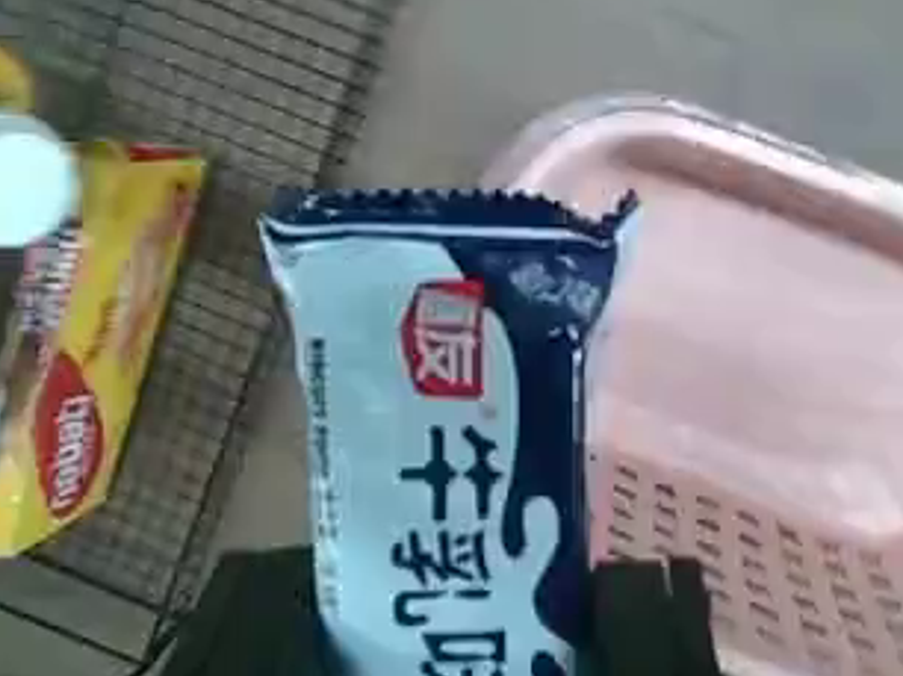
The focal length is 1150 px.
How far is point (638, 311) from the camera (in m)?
0.59
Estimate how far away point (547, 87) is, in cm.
58.5
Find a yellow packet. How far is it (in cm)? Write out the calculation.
Location: (95, 281)
Edges: (12, 553), (135, 146)
Size in pixels = √((135 − 12)² + (553 − 146)²) = 425 px
True size ≈ 20.1 cm
Distance = focal length × true size / size in pixels = 1150 × 20.1 / 425 = 54.4 cm
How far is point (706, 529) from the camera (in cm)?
54.9
